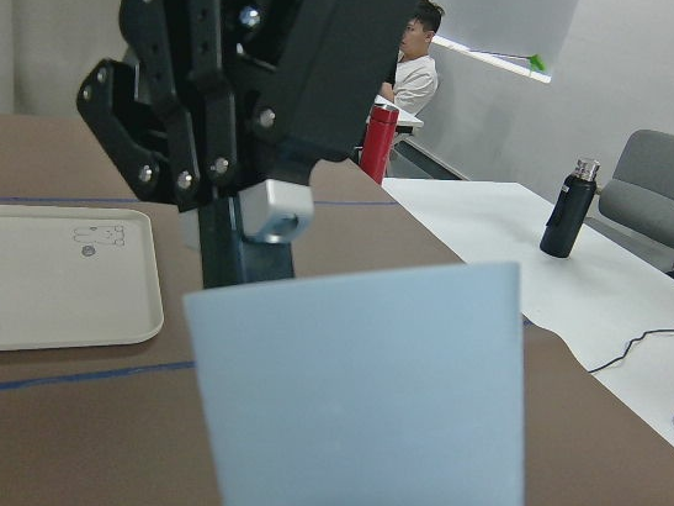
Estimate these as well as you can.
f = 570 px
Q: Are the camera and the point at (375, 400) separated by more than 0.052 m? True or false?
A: True.
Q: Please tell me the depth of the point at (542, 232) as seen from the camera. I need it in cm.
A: It's about 143.8 cm away.
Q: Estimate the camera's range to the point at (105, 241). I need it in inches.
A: 30.8 in from the camera.
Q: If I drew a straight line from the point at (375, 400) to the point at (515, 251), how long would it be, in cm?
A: That's roughly 124.1 cm.
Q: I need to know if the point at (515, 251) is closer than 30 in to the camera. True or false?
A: False.
